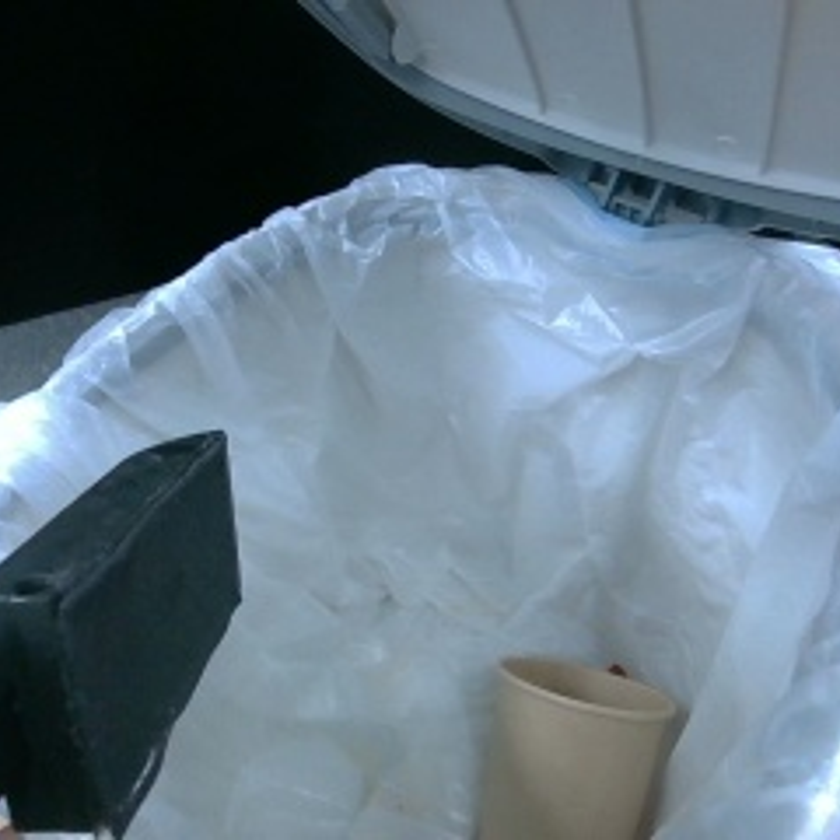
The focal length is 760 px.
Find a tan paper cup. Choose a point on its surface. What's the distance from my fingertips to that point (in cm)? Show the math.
Where the fingertips would meet: pixel (537, 464), depth ~ 11.2 cm
Tan paper cup: pixel (586, 719), depth ~ 26.7 cm
Forward = object depth - fingertip depth = 26.7 - 11.2 = 15.5 cm
Right of the fingertips ~ 2.9 cm
Down from the fingertips ~ 9.9 cm
Straight-line distance = sqrt(forward**2 + right**2 + down**2) = sqrt(15.5**2 + 2.9**2 + 9.9**2) = 18.6 cm
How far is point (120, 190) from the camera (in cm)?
113.0
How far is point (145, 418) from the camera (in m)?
0.198
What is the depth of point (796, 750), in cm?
12.8
